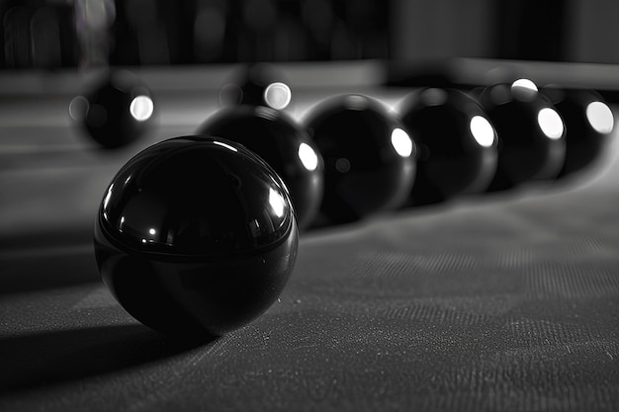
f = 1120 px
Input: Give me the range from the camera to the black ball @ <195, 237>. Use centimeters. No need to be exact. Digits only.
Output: 31
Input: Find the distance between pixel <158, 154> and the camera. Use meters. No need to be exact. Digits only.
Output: 0.32
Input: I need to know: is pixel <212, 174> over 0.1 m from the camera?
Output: Yes.
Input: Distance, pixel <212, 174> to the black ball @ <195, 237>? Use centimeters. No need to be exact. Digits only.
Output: 2
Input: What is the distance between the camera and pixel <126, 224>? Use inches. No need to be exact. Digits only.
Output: 12
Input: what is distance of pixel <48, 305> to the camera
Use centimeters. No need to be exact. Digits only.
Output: 36
